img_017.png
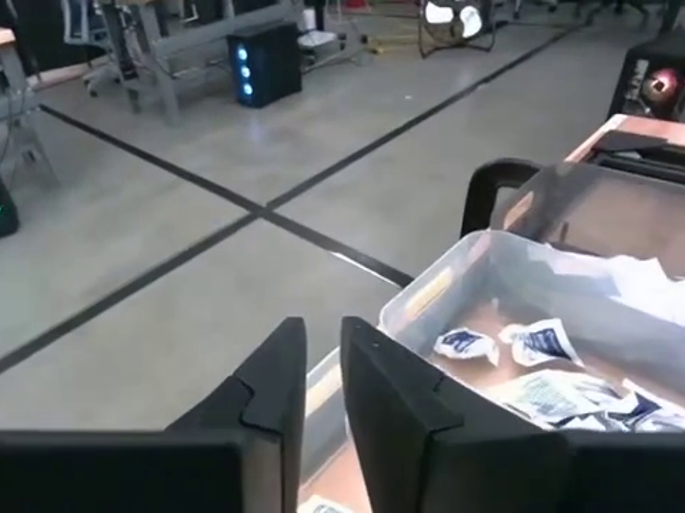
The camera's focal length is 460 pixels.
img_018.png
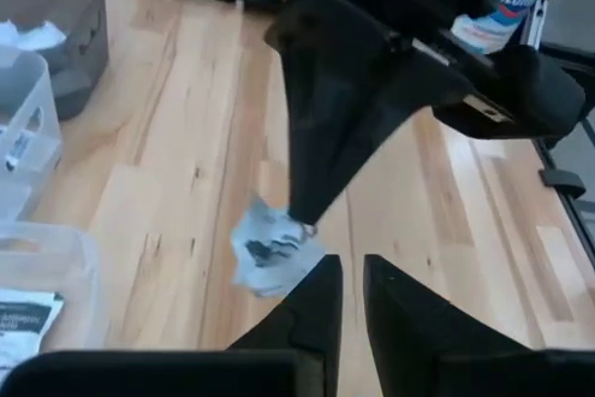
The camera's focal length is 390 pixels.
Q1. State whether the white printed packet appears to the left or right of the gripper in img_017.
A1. right

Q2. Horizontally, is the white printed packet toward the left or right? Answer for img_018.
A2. left

